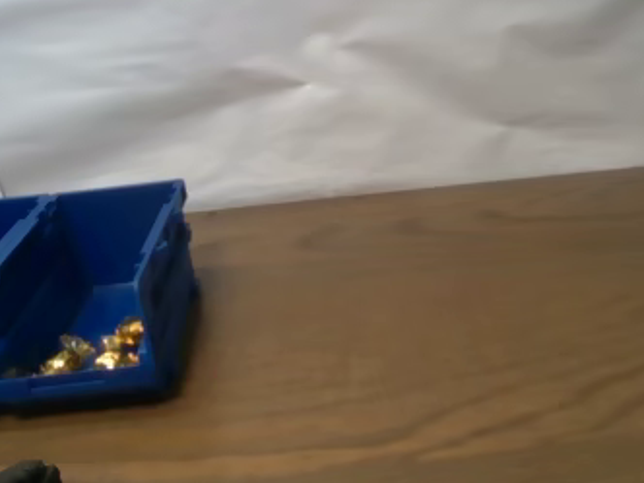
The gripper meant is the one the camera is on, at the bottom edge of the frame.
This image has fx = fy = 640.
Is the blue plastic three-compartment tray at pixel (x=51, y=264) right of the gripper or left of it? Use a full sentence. Measured against the claw, the blue plastic three-compartment tray at pixel (x=51, y=264) lies left.
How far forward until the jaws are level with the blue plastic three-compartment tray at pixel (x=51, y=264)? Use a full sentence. Projected onto the approach axis, the distance from the fingertips to the blue plastic three-compartment tray at pixel (x=51, y=264) comes to 307 millimetres.
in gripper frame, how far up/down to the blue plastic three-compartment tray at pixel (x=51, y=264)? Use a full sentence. The TCP, moving up or down in the gripper's own frame to center on the blue plastic three-compartment tray at pixel (x=51, y=264), needs to go 131 millimetres down.
